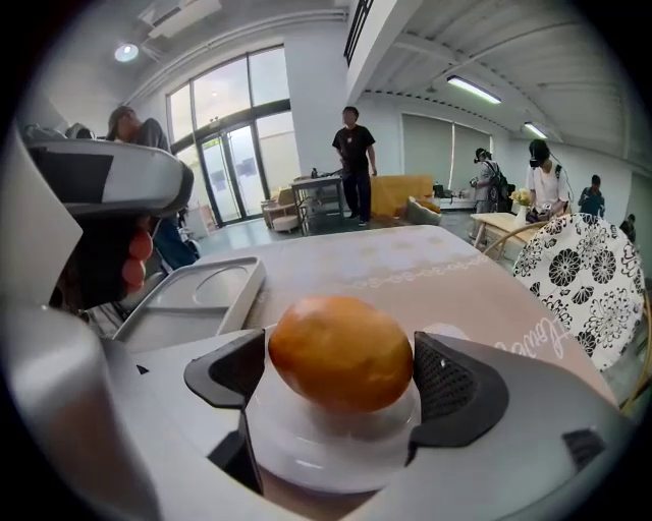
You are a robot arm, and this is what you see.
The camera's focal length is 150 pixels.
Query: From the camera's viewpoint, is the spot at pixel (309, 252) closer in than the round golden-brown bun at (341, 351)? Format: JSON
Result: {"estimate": false}
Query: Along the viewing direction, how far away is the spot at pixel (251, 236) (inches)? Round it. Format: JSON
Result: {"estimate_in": 107}
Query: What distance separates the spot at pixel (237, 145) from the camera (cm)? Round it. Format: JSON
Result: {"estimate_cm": 275}
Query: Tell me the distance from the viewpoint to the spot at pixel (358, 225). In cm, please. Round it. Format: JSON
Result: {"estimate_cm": 238}
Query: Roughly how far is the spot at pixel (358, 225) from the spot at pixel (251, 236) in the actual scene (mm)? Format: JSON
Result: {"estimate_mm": 1986}
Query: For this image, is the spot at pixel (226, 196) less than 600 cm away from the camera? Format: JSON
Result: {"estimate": true}
